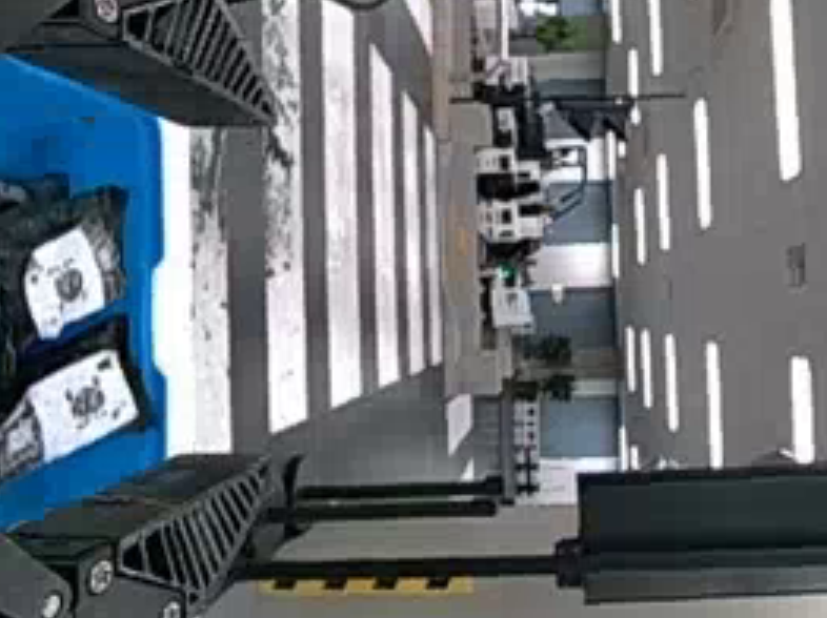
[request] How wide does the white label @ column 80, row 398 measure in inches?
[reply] 2.3
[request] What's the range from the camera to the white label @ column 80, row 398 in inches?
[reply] 18.2
